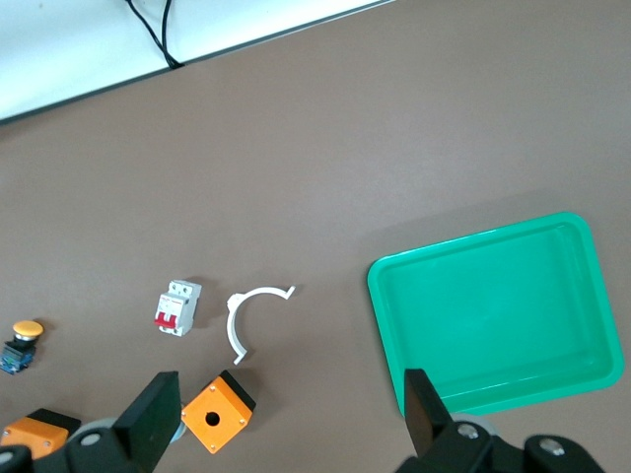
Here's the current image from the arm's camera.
Prompt: Estimate how far the spot at pixel (52,70) lies from the spot at pixel (108,220) in the physical scene.
Response: Around 268mm

Prompt: Depth to the spot at pixel (439,145), please.
Response: Around 591mm

Prompt: Now find how far the spot at pixel (517,346) is from the spot at pixel (356,423).
Response: Around 278mm

Prompt: Looking at this photo, what's the depth of the spot at pixel (517,346)?
Response: Around 585mm

Prompt: What's the distance from my viewpoint to the spot at pixel (477,138)?
Response: Around 587mm

Prompt: I'd like the distance from the camera to the spot at pixel (356,423).
Response: Around 606mm

Prompt: How far is the spot at pixel (52,70) from me, looking through this camera?
Response: Around 632mm

